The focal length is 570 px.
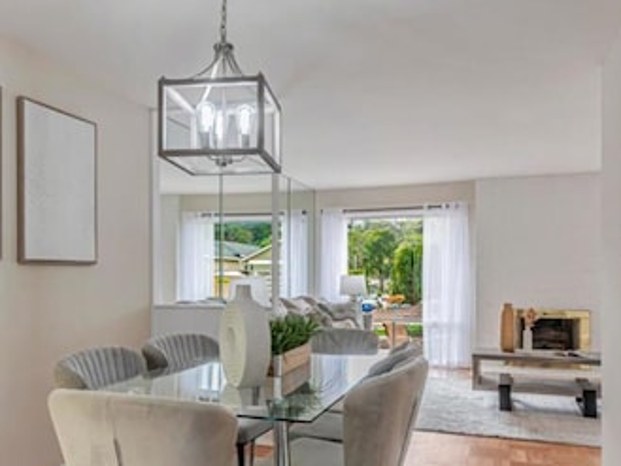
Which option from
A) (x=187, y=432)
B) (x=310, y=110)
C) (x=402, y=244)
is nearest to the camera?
(x=187, y=432)

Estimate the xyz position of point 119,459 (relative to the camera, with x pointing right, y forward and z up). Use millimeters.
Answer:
(-503, 1456, -599)

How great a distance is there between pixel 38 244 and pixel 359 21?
2.07 m

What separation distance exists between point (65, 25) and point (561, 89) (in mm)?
3054

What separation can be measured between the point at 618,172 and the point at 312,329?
170 centimetres

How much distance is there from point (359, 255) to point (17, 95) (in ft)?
19.3

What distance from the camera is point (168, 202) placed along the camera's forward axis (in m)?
8.96

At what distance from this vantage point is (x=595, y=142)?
548cm

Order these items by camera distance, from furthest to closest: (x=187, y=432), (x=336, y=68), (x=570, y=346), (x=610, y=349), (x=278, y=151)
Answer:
(x=570, y=346) > (x=336, y=68) > (x=610, y=349) > (x=278, y=151) > (x=187, y=432)

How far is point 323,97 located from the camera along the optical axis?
4.06 m

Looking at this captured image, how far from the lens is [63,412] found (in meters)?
1.48

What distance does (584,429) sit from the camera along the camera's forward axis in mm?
4287

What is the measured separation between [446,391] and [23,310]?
162 inches

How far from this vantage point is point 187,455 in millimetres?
1426

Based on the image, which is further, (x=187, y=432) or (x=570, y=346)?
(x=570, y=346)

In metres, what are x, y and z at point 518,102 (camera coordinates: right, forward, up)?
(1.49, 4.23, 0.92)

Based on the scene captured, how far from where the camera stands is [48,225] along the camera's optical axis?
127 inches

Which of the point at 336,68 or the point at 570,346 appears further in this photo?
the point at 570,346

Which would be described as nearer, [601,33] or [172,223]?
[601,33]

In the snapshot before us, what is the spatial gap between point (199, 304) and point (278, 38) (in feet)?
6.61

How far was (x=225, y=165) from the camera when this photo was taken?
2402mm

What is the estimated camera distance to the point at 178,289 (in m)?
8.86

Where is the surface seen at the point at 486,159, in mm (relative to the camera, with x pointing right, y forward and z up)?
(1865, 6214, 762)
